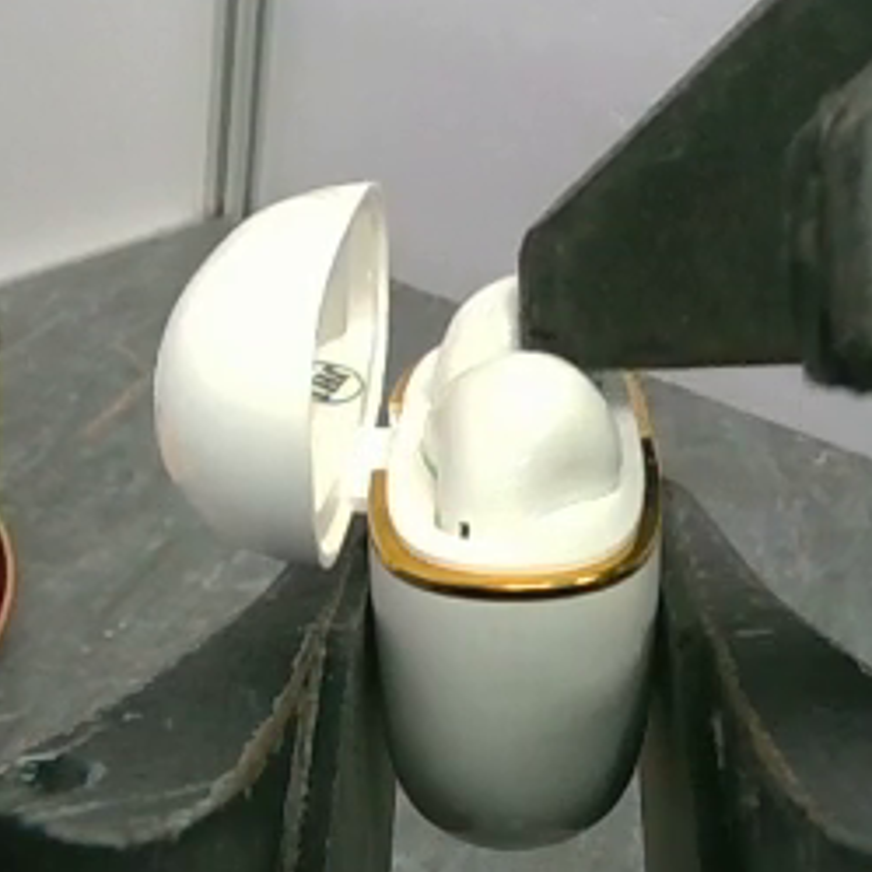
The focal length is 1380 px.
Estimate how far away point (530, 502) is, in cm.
10.1
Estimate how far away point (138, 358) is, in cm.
76.8
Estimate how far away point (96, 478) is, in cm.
65.1
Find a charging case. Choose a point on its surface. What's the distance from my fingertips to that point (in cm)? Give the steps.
Where the fingertips would meet: at (526, 518), depth: about 14.9 cm
Charging case: at (502, 488), depth: about 10.0 cm
Forward = object depth - fingertip depth = 10.0 - 14.9 = -4.9 cm
Right of the fingertips: about -0.1 cm
Down from the fingertips: about -0.8 cm
Distance = sqrt(forward^2 + right^2 + down^2) = sqrt((-4.9)^2 + (-0.1)^2 + (-0.8)^2) = 5.0 cm
